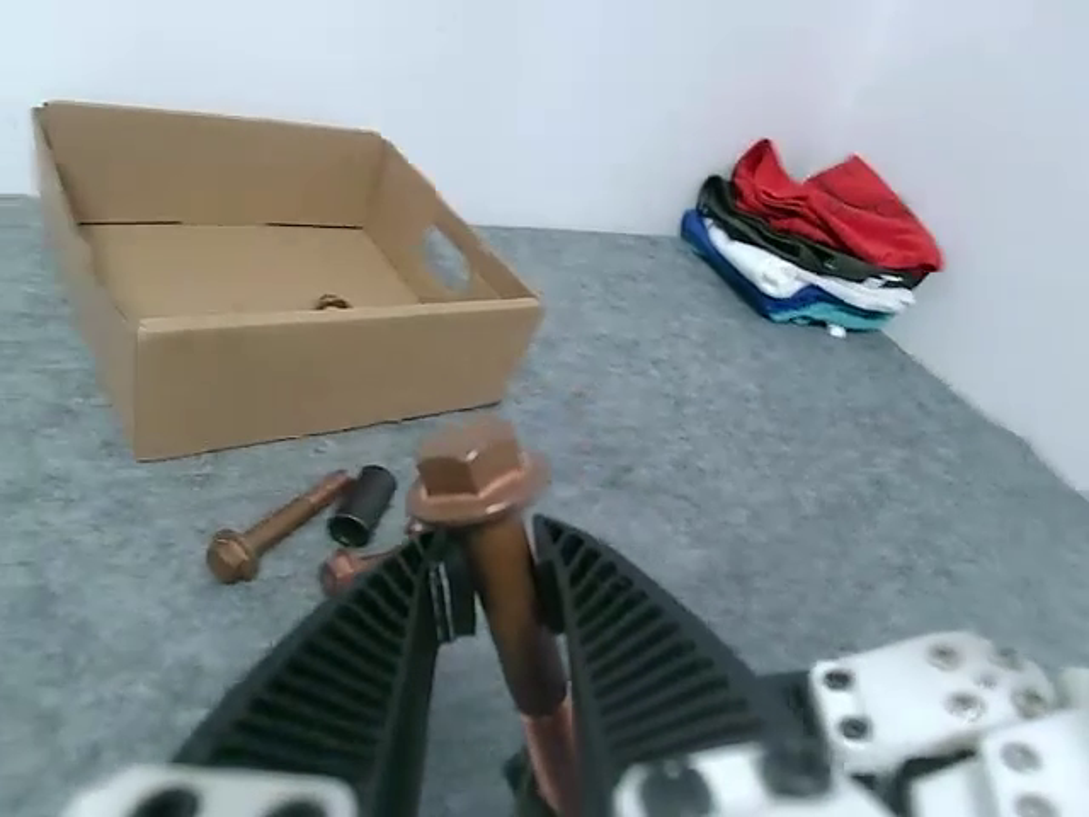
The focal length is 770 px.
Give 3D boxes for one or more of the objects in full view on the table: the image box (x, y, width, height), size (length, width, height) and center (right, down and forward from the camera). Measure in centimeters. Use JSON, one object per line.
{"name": "black cylinder", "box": [327, 465, 69, 83], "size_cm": [3.1, 1.8, 1.5], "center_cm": [-7.4, 4.0, 31.6]}

